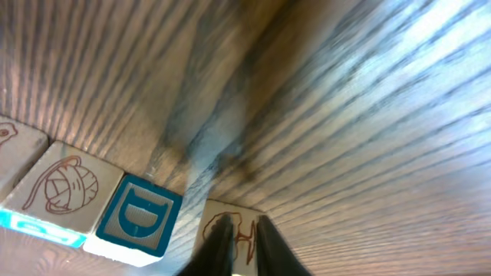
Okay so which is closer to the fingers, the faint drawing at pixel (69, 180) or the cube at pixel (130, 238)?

the cube

